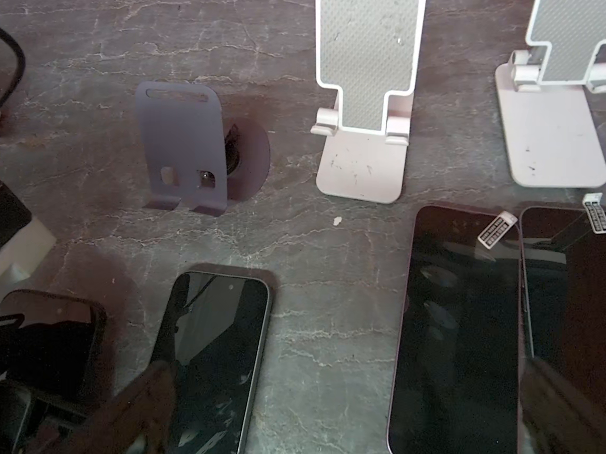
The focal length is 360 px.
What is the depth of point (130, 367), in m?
0.236
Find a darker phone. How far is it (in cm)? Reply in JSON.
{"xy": [453, 411], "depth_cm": 20.3}
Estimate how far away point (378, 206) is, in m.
0.271
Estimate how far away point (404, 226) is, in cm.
26.2
